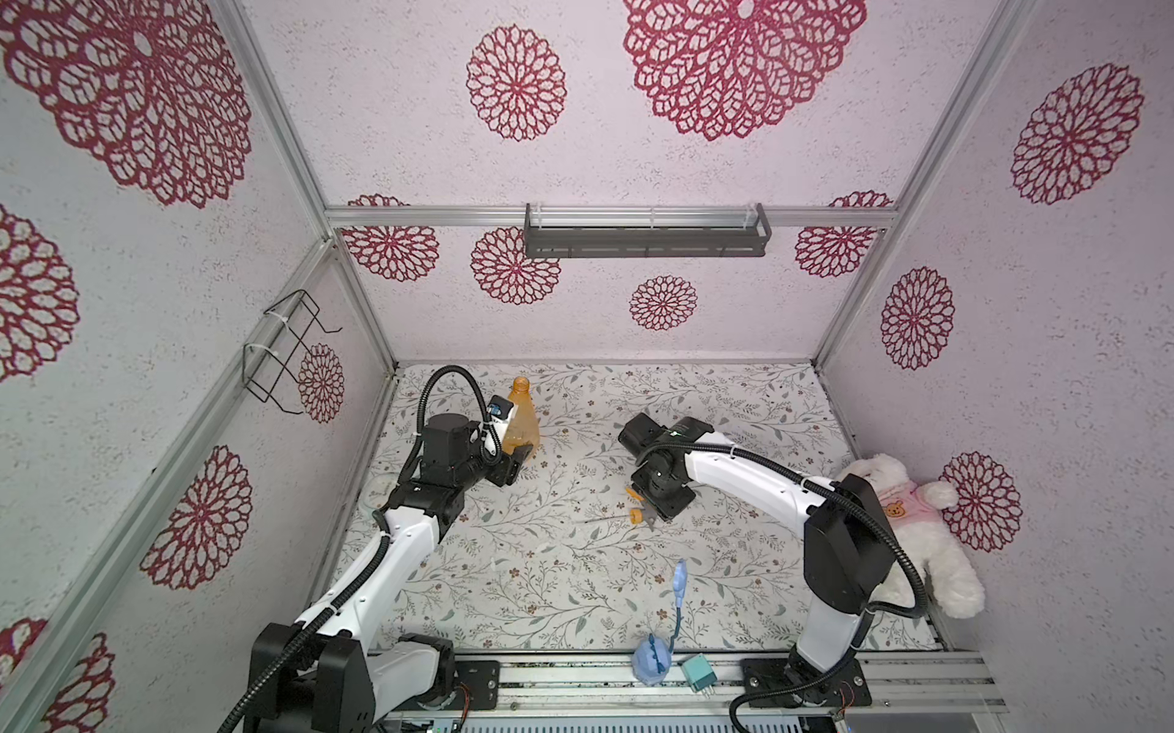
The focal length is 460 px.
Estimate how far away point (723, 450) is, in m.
0.58
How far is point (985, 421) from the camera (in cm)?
78.7
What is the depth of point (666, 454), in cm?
64.0
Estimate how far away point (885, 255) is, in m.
1.00
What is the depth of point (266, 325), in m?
0.78
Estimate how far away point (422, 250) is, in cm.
102.3
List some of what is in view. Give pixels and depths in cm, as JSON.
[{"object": "teal power adapter", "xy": [702, 677], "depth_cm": 74.3}]
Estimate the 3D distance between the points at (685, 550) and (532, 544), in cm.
30.9
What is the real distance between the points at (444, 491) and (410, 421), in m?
0.56
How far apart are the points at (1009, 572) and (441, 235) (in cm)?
121.5
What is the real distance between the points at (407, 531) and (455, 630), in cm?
37.1
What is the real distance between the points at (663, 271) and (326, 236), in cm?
74.1
